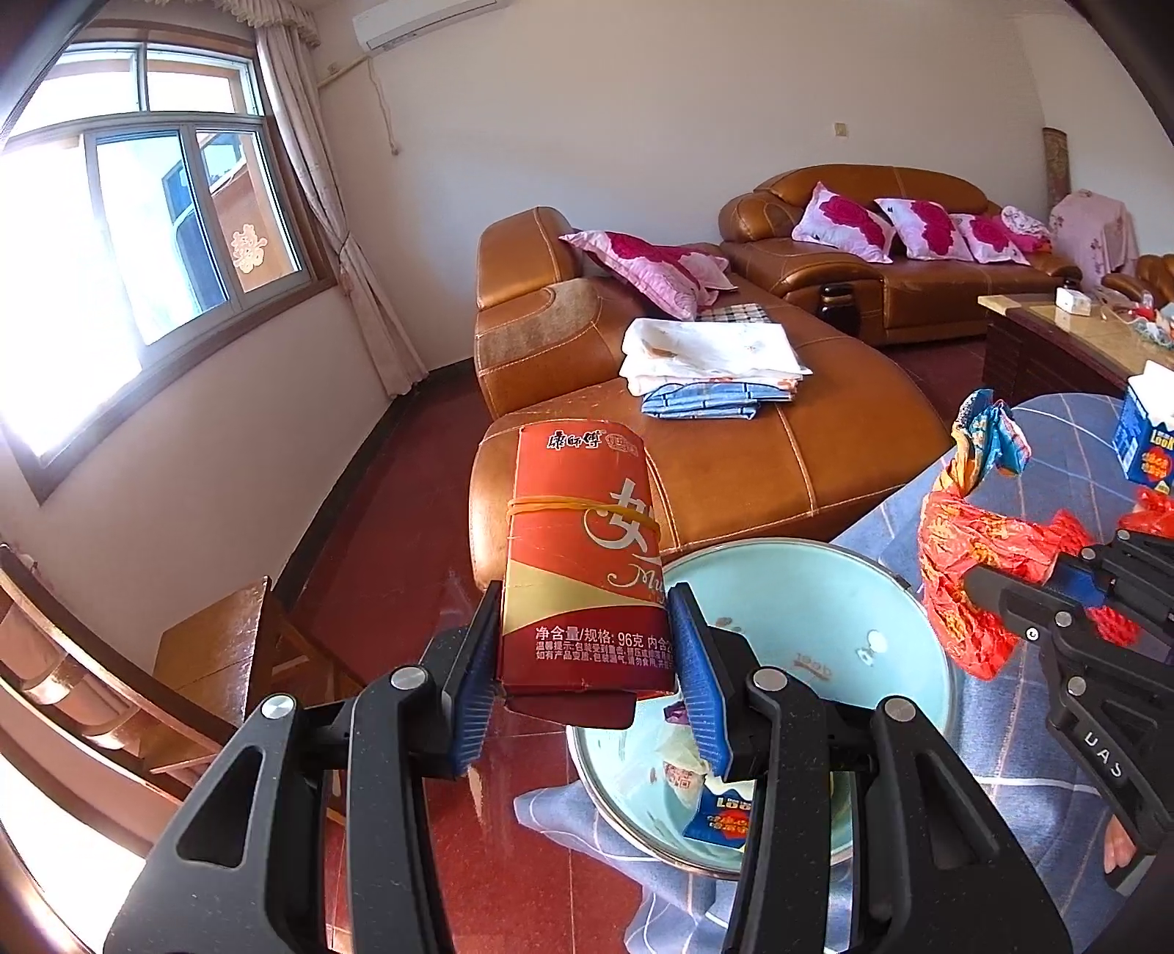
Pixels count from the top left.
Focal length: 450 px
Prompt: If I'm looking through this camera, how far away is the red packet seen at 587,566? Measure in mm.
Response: Roughly 111mm from the viewpoint.

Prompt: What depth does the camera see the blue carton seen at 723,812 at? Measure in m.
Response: I'd say 0.263m.

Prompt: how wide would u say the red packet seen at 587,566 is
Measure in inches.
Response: It's about 1.6in across.

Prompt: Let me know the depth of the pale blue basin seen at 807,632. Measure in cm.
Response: It's roughly 30.5cm from the lens.

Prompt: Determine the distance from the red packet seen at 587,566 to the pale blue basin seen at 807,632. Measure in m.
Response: Roughly 0.273m.

